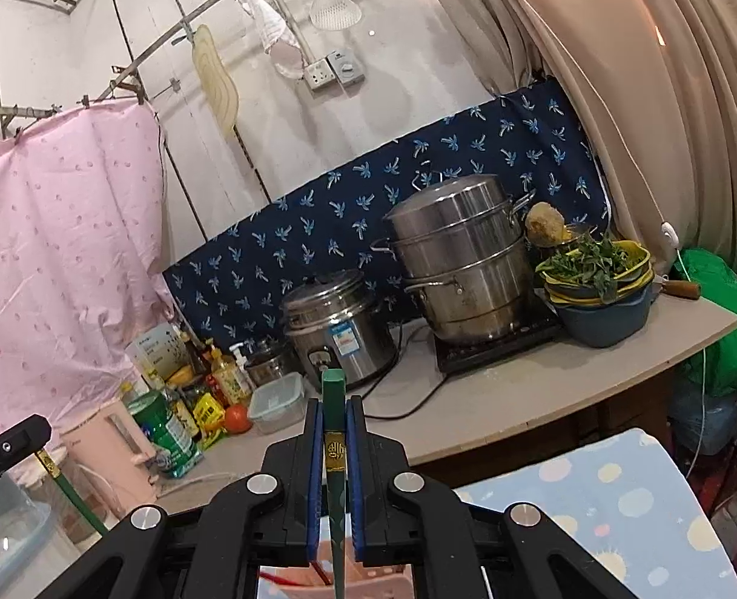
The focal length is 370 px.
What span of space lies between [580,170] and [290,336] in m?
0.895

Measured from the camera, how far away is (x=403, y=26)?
1005 mm

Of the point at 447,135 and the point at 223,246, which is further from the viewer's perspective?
the point at 223,246

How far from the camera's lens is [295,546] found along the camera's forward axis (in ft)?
0.193

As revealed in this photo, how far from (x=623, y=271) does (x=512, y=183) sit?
1.741 feet

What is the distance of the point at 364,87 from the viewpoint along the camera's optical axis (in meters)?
1.079

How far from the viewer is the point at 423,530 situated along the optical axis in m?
0.060

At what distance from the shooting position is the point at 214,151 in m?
1.179

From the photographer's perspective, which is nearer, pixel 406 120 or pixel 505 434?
pixel 505 434

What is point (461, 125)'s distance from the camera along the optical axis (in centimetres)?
96.8

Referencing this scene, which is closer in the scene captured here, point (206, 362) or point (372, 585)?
point (372, 585)

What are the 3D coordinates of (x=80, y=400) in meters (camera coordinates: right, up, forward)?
(-0.741, -0.256, 0.737)

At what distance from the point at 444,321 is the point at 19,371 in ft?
3.233

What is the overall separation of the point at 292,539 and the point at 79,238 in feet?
3.923

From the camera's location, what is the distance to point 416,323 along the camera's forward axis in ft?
3.892

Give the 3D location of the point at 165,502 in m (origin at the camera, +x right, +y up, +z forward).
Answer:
(-0.428, -0.434, 0.631)

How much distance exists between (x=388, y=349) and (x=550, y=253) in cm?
47.1

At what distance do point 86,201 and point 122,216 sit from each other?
0.148 meters

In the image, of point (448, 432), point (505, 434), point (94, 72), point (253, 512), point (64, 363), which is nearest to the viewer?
point (253, 512)

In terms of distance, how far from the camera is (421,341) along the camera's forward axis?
103.5 cm

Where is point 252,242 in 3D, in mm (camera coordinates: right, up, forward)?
(-364, 183, 1139)

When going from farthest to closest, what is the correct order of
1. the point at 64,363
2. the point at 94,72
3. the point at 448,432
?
the point at 94,72, the point at 64,363, the point at 448,432

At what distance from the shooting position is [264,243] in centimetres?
113.6
